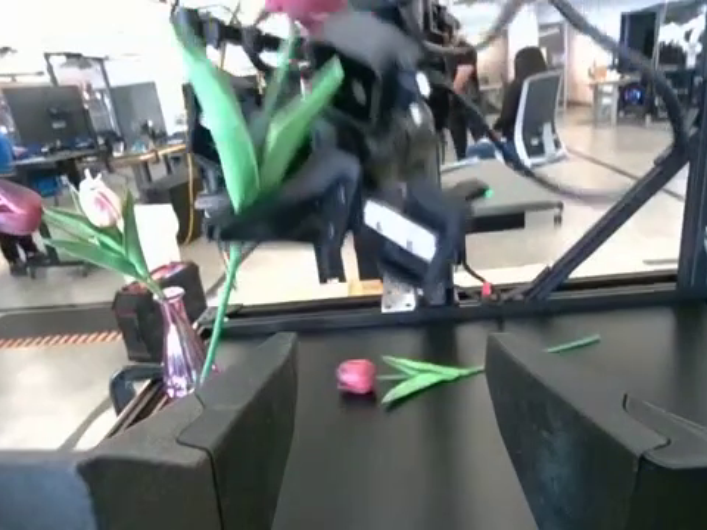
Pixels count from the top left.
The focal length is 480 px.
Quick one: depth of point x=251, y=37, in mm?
1125 millimetres
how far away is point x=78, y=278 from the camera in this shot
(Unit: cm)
384.0 centimetres
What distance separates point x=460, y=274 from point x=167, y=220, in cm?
263.6 centimetres
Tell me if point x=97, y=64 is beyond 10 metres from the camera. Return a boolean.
false
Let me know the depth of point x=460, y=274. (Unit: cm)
78.4 centimetres
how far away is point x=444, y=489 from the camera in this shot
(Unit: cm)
41.2 centimetres
